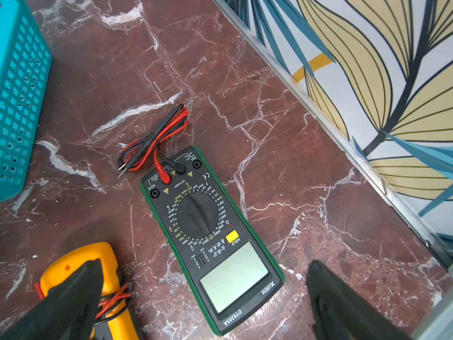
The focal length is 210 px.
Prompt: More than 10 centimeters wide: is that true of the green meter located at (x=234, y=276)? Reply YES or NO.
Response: NO

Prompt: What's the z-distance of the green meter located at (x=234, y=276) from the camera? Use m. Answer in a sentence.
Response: The distance from the camera to the green meter located at (x=234, y=276) is 0.216 meters.

